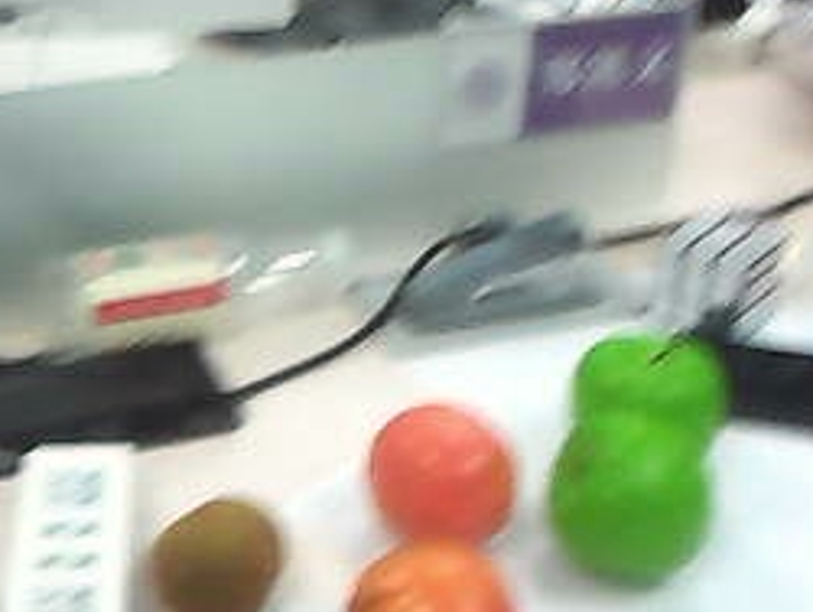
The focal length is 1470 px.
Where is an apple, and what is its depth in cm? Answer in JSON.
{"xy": [629, 499], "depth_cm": 69.9}
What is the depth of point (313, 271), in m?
0.952
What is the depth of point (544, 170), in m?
1.018
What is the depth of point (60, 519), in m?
0.730
